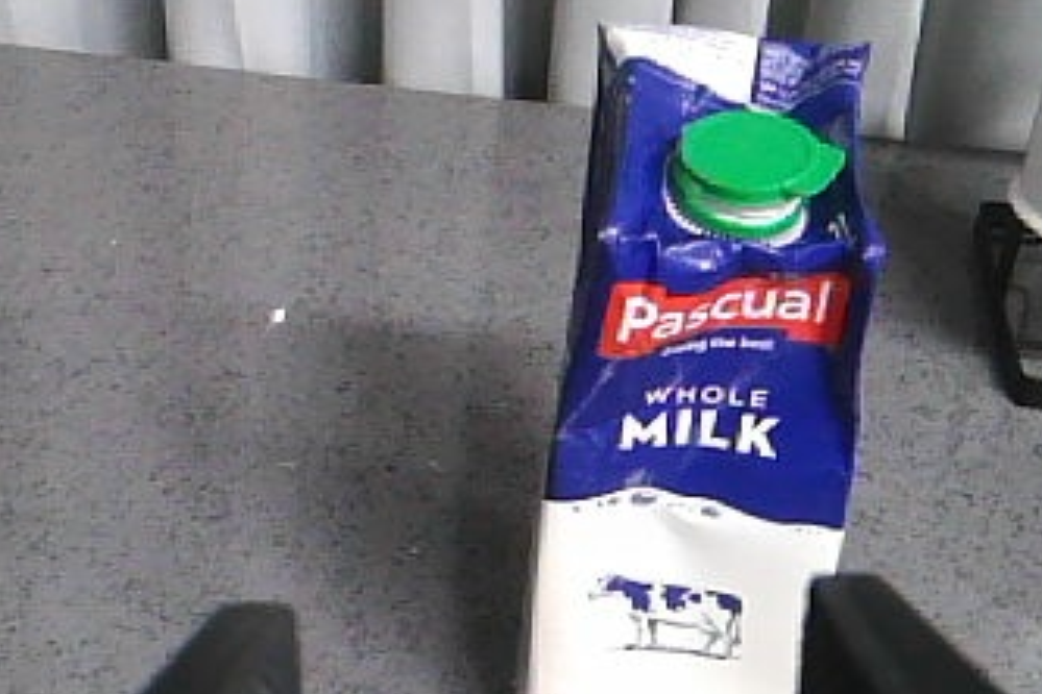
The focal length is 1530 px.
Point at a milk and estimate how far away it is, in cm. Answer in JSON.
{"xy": [693, 467], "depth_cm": 35.8}
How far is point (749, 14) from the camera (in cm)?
72.3
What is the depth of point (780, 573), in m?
0.370
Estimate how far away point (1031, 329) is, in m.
0.612
